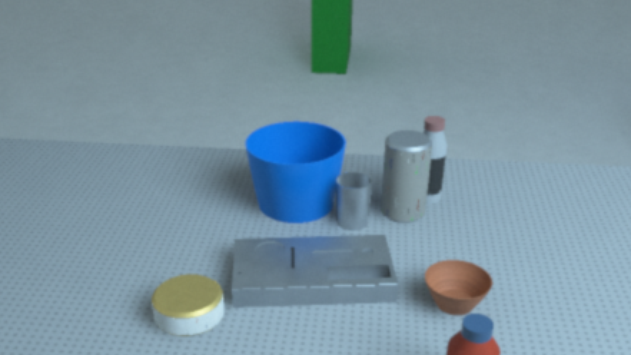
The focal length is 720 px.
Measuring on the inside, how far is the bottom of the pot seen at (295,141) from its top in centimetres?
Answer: 10
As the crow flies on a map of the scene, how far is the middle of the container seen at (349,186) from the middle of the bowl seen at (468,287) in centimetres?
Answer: 23
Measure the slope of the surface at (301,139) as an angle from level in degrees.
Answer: 82
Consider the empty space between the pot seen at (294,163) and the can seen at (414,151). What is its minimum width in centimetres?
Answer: 6
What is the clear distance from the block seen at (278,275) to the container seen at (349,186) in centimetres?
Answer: 6
